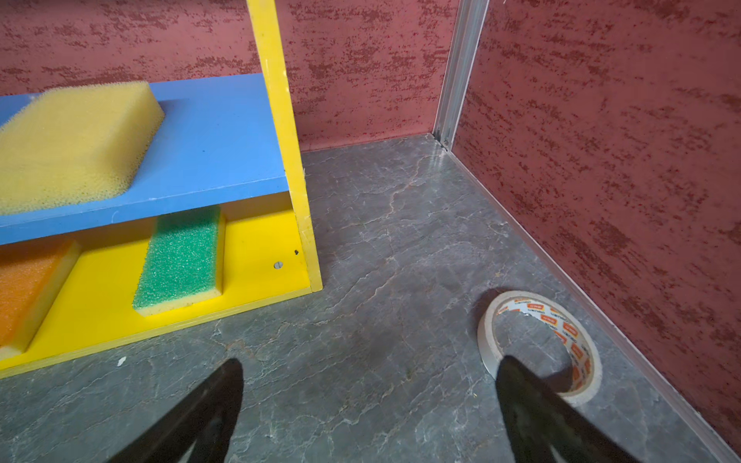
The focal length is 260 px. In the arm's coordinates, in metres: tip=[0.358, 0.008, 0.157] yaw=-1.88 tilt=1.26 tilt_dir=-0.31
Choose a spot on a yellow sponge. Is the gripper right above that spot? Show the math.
Yellow sponge: pixel (75, 142)
Going straight down, the gripper lands at: (366, 443)
Error right in the image ≈ -0.163 m
Error up in the image ≈ 0.107 m
Image right, in the arm's axes = (cos(yaw), sin(yaw)) = (cos(-1.88), sin(-1.88)) = (-0.304, -0.953)
Image up, in the arm's axes = (-sin(yaw), cos(yaw)) = (0.953, -0.304)
Move = error right · image right + error up · image up = -0.163 · (-0.304, -0.953) + 0.107 · (0.953, -0.304) = (0.152, 0.123) m
Goal = tip + move = (0.358, 0.008) + (0.152, 0.123) = (0.510, 0.131) m
Length of the move = √(0.152² + 0.123²) = 0.196 m
Lined up (within 0.02 m)? 0.196 ≥ 0.02, so no
